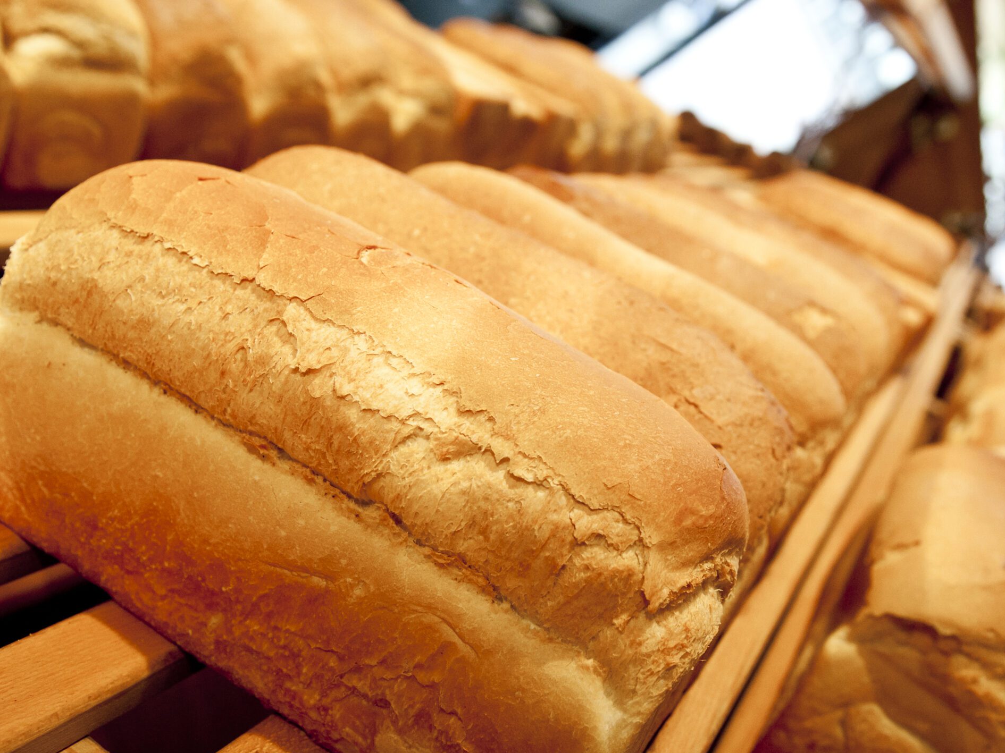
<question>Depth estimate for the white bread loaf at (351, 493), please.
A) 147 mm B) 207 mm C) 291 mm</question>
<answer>C) 291 mm</answer>
